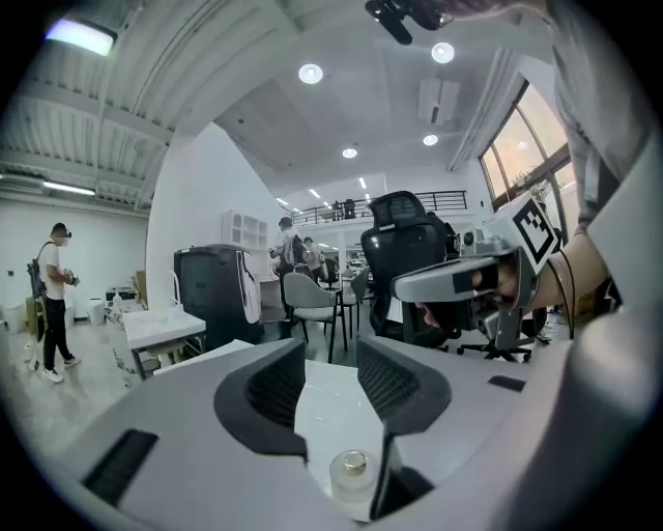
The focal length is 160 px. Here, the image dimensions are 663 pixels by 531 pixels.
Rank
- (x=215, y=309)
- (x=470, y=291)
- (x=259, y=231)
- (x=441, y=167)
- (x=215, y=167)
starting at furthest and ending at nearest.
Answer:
(x=441, y=167) > (x=259, y=231) > (x=215, y=167) > (x=215, y=309) > (x=470, y=291)

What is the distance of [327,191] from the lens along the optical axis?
676.4 centimetres

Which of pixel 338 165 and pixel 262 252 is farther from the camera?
pixel 338 165

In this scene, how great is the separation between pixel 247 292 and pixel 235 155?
119.49 inches

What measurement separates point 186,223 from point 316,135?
5501 mm

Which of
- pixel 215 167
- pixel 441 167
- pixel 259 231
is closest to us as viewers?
pixel 215 167

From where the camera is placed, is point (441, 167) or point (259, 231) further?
point (441, 167)

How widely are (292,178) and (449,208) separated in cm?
681.3

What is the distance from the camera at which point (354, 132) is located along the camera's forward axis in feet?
15.284

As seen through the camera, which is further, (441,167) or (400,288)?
(441,167)

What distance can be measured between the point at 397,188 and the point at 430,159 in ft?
6.163

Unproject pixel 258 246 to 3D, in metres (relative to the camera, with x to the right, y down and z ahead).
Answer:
(-1.515, -0.334, 3.080)

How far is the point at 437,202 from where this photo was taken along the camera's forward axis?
5.113 m

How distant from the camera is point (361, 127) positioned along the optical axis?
4410 millimetres

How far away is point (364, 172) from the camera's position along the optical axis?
586.5 cm

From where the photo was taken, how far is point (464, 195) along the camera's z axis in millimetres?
4641

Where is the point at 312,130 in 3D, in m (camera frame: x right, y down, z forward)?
(-0.686, -4.832, 4.689)

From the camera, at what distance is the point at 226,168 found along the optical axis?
2.414 metres

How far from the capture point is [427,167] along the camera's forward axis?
5.167 meters

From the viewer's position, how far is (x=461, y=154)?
150.15 inches

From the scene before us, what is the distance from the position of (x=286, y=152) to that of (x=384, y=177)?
14.197 ft

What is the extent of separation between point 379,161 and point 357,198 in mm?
1809

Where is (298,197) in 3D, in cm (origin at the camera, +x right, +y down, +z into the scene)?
(-156.0, -313.6, 716.0)
